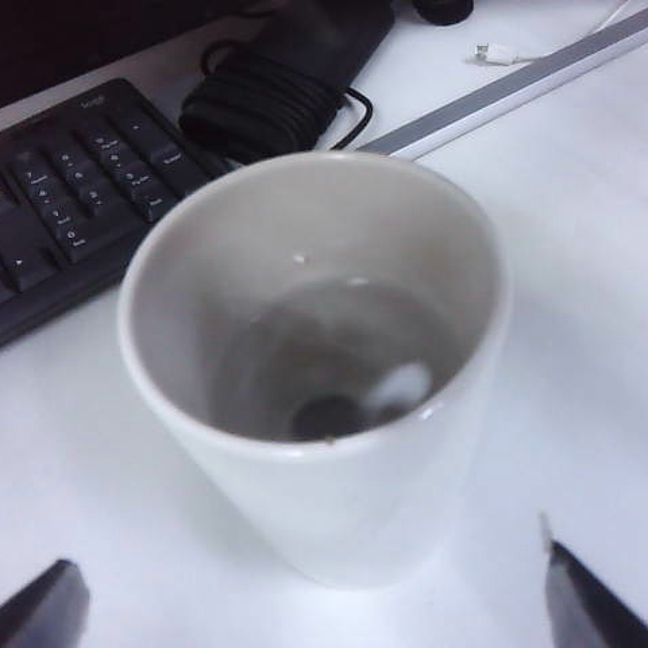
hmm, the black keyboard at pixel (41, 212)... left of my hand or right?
left
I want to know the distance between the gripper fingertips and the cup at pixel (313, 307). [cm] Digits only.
10.0
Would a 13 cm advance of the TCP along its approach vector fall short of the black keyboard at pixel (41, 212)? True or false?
true
